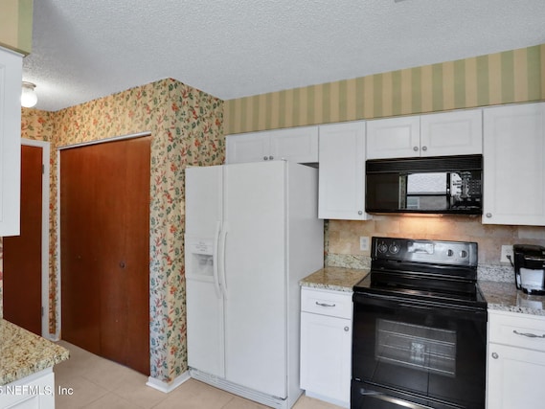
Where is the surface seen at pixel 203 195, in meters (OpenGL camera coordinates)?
(-0.55, 0.07, -2.51)

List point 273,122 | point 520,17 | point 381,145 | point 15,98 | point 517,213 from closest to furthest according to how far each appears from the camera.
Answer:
point 15,98
point 520,17
point 517,213
point 381,145
point 273,122

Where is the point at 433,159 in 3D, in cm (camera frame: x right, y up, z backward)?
(112, 31, -219)

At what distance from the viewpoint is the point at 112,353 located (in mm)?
2958

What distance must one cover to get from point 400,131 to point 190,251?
74.5 inches

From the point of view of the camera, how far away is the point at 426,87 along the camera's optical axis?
2300mm

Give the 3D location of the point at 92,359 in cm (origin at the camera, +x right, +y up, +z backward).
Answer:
(-171, -147, -300)

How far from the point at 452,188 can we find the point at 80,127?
11.0 feet

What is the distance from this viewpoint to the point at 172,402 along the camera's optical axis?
235cm

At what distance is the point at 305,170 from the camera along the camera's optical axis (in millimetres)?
2472

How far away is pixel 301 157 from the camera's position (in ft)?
8.92

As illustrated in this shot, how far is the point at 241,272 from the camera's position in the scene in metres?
2.35

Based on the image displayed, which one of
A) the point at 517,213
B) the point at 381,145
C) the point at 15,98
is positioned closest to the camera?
the point at 15,98

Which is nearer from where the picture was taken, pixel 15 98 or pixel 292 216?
pixel 15 98

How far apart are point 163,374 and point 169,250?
98cm

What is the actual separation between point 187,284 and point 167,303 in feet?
0.67

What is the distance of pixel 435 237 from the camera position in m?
2.47

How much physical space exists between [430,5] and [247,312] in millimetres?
2201

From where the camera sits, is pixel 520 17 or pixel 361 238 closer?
pixel 520 17

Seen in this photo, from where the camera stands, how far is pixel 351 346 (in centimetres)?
217

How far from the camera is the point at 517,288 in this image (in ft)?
6.79

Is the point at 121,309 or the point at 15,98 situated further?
the point at 121,309

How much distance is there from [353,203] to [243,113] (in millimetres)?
1373
